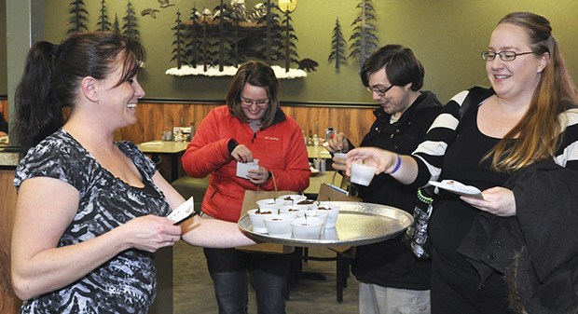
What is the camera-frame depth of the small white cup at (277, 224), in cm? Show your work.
Edges: (264, 218), (293, 218)
True size parallel to the image plane ≈ 10.0 cm
Size in pixels = 293 − 264 = 29 px
Focal length ≈ 660 px
Depth = focal length × true size ÷ size in pixels = 660 × 10.0 ÷ 29 = 227.6 cm
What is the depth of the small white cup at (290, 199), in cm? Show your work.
Edges: (278, 198), (306, 196)
True size parallel to the image plane ≈ 11.5 cm
Size in pixels = √((306 − 278)² + (198 − 196)²) = 28 px
Depth = focal length × true size ÷ size in pixels = 660 × 11.5 ÷ 28 = 271.1 cm
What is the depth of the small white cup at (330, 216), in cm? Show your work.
Edges: (328, 201), (328, 229)
True size parallel to the image plane ≈ 9.9 cm
Size in pixels = 229 − 201 = 28 px
Depth = focal length × true size ÷ size in pixels = 660 × 9.9 ÷ 28 = 233.4 cm
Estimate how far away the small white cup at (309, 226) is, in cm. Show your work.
Edges: (291, 227), (323, 227)
True size parallel to the image plane ≈ 10.4 cm
Size in pixels = 323 − 291 = 32 px
Depth = focal length × true size ÷ size in pixels = 660 × 10.4 ÷ 32 = 214.5 cm
